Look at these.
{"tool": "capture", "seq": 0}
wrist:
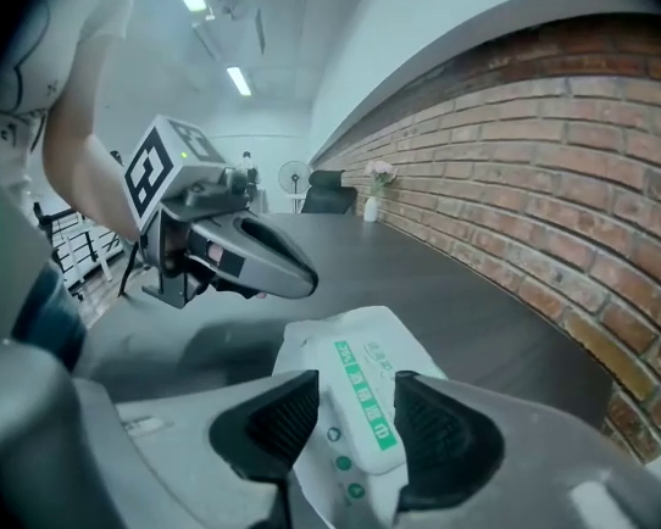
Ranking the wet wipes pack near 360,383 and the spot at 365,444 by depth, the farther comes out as the wet wipes pack near 360,383.
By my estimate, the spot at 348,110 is 111.6 cm from the camera.
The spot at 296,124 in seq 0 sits 401.9 cm from the camera.
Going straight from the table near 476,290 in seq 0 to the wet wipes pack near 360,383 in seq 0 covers 35.6 cm.
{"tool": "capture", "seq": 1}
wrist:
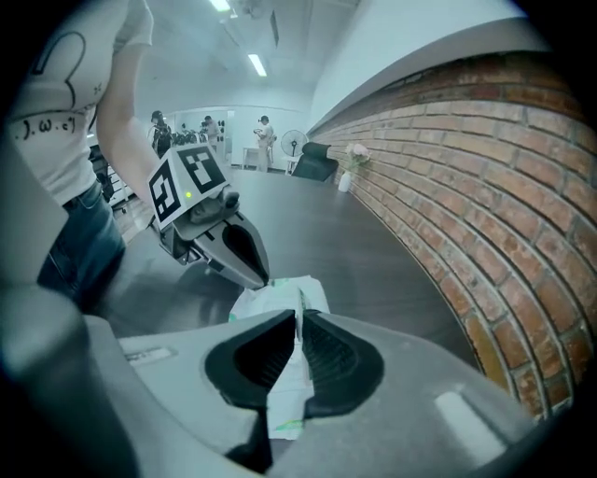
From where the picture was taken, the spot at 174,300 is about 16.5 cm away.
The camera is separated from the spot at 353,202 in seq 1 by 73.4 cm.
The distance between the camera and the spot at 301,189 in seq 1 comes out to 73.2 cm.
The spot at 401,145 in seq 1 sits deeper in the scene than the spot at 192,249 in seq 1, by 30.2 cm.
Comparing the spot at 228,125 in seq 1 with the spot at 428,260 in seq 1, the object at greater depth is the spot at 228,125 in seq 1.
